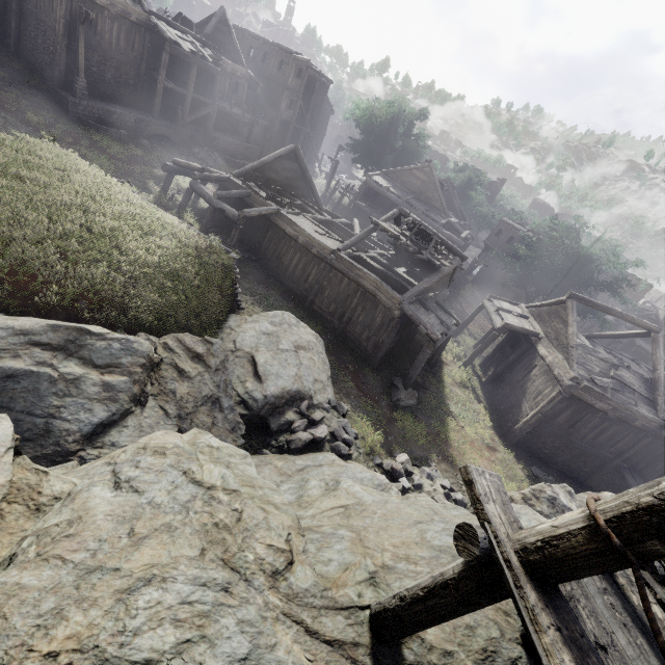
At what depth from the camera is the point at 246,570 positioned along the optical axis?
427 centimetres

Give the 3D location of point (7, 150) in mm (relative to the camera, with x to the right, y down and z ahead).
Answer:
(-10010, -5621, 10250)

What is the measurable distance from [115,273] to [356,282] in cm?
1077

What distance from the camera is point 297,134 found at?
41.7 meters

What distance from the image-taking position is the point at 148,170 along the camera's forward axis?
2200 centimetres

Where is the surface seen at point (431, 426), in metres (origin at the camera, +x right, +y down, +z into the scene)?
(4.74, 4.49, 15.87)

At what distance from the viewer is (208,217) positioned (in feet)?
61.8

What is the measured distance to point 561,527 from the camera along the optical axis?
8.82 feet

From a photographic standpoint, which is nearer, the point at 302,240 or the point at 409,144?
the point at 302,240

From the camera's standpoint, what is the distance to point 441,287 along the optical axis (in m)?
20.7

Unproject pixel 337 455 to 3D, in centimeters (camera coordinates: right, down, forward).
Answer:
(16, 413, 1114)

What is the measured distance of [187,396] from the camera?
8562 millimetres

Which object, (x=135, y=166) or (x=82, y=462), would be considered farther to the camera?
(x=135, y=166)

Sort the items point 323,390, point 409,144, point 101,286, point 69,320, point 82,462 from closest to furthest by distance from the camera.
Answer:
point 82,462 < point 69,320 < point 101,286 < point 323,390 < point 409,144

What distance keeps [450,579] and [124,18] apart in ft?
109

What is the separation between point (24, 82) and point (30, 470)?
93.2 feet

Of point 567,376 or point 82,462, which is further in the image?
point 567,376

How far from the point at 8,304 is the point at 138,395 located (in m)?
3.46

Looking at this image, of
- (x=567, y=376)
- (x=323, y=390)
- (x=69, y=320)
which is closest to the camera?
(x=69, y=320)

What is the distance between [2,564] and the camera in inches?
142

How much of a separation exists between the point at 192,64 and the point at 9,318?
2687cm

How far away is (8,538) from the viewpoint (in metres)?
3.93

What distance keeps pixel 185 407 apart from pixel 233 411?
4.15 feet
